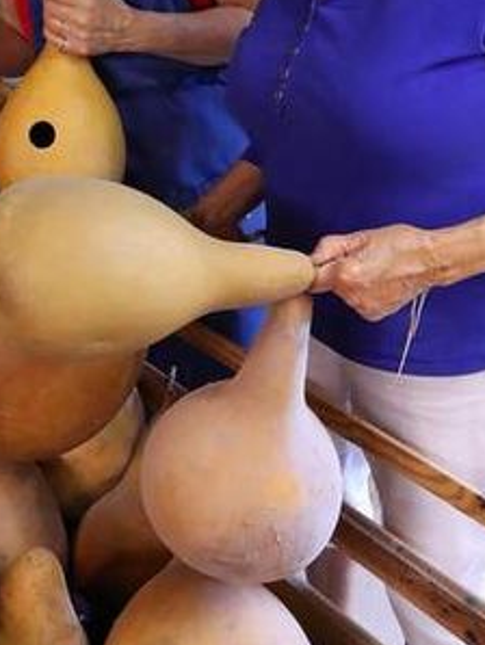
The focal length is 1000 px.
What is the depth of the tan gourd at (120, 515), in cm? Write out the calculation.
Edges: (140, 446), (114, 605)
True size ~ 15.1 cm
Apparent size = sqrt((140 - 114)**2 + (605 - 446)**2) = 161 px
Distance = focal length * true size / apparent size = 1000 * 15.1 / 161 = 93.8 cm
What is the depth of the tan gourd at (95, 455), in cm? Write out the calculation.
Edges: (56, 497), (145, 419)
True size ~ 12.1 cm
Apparent size = sqrt((145 - 56)**2 + (497 - 419)**2) = 118 px
Distance = focal length * true size / apparent size = 1000 * 12.1 / 118 = 102.5 cm
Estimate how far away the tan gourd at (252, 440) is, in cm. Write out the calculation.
Edges: (274, 306), (272, 583)
True size ~ 20.0 cm
Apparent size = sqrt((274 - 272)**2 + (583 - 306)**2) = 277 px
Distance = focal length * true size / apparent size = 1000 * 20.0 / 277 = 72.2 cm
